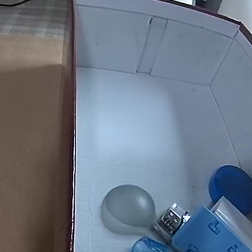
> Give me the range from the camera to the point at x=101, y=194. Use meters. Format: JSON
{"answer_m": 0.214}
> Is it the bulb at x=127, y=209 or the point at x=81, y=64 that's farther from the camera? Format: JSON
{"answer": "point at x=81, y=64"}
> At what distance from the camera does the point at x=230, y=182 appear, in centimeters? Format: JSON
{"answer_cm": 24.3}
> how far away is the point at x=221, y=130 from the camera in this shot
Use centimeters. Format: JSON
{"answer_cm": 30.8}
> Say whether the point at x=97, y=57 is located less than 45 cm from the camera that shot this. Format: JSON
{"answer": true}
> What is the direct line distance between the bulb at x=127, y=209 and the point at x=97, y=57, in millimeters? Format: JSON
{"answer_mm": 179}
